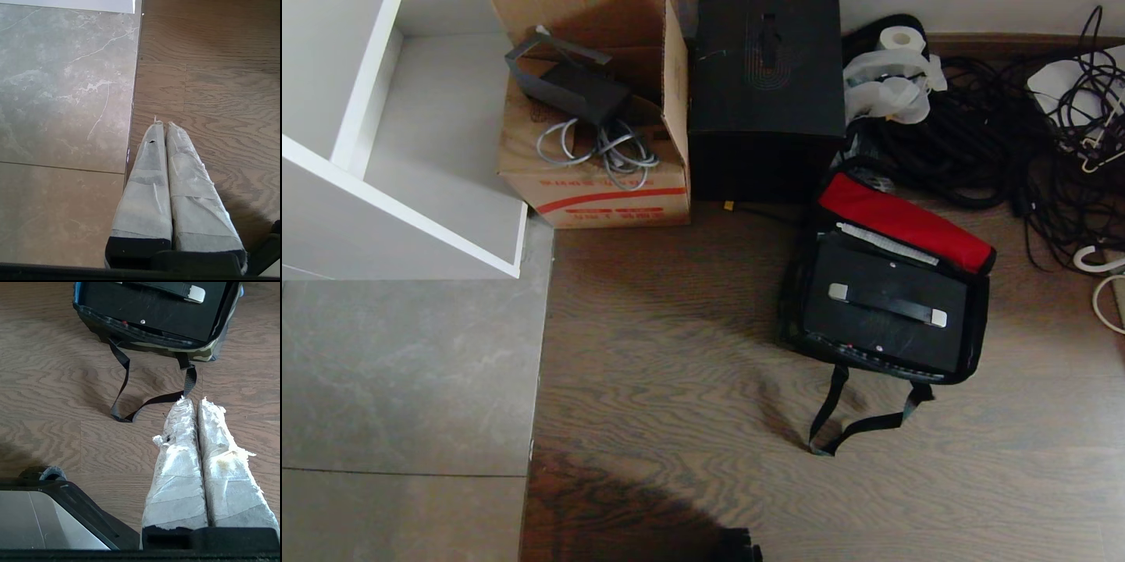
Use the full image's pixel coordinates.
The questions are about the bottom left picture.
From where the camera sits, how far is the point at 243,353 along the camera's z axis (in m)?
0.566

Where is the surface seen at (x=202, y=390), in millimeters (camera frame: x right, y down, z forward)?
(149, -76, 581)

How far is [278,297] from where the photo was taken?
556 mm

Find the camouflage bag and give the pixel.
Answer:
(211, 352)

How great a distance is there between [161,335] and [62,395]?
0.306 metres

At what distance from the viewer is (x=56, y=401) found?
2.137 feet

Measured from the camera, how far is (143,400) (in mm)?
607

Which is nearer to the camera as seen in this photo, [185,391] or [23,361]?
[185,391]

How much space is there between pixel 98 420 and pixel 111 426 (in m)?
0.033

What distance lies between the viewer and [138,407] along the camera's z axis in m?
0.609

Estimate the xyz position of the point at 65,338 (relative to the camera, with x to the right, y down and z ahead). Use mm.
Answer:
(-183, -209, 653)

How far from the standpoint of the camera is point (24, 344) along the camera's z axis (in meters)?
0.676

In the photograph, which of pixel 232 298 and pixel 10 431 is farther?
pixel 10 431

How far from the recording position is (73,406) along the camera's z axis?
64.2 cm

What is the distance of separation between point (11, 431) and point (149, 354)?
0.396 meters

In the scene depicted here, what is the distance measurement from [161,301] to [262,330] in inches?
10.51

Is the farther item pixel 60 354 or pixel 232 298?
pixel 60 354

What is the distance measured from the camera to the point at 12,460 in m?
0.669
